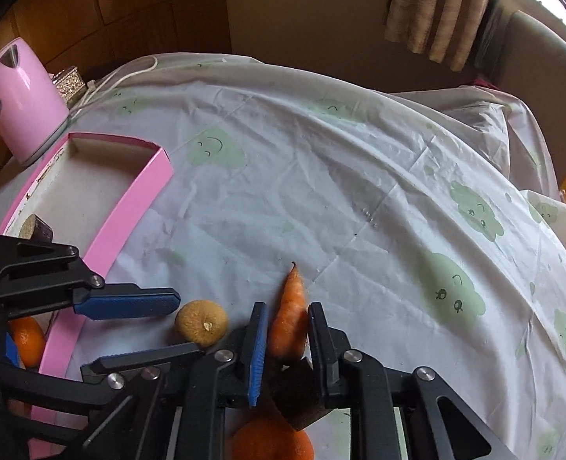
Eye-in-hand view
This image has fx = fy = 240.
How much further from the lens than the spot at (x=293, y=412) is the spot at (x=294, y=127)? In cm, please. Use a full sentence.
The depth gap between the spot at (x=293, y=412) and the farther spot at (x=294, y=127) is 12.5 cm.
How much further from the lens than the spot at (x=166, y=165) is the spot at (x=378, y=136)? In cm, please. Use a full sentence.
The depth gap between the spot at (x=166, y=165) and the farther spot at (x=378, y=136) is 3.1 cm.
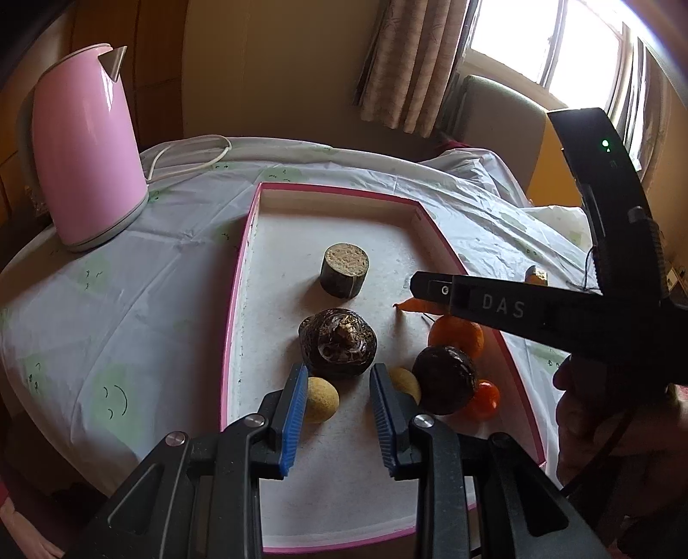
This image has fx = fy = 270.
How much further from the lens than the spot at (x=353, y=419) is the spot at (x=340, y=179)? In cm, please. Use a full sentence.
The depth gap between the spot at (x=353, y=419) and the farther spot at (x=340, y=179) is 20.7 cm.
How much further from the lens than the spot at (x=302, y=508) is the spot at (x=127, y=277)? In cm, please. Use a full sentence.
The depth gap between the spot at (x=302, y=508) and the farther spot at (x=127, y=277) is 8.1 cm.
